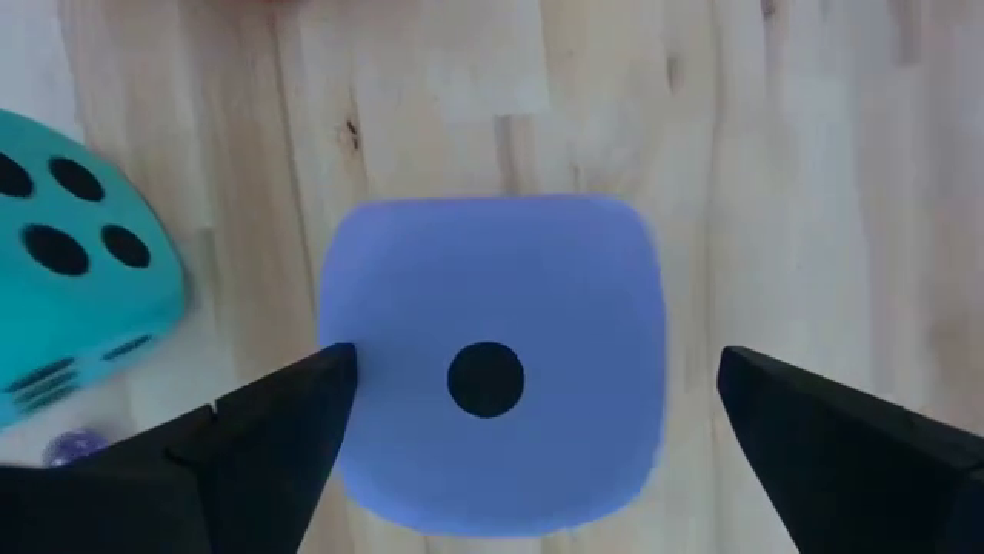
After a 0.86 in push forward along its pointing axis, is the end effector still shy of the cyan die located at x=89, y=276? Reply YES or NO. YES
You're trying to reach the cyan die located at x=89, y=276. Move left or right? Pretty sure it's left.
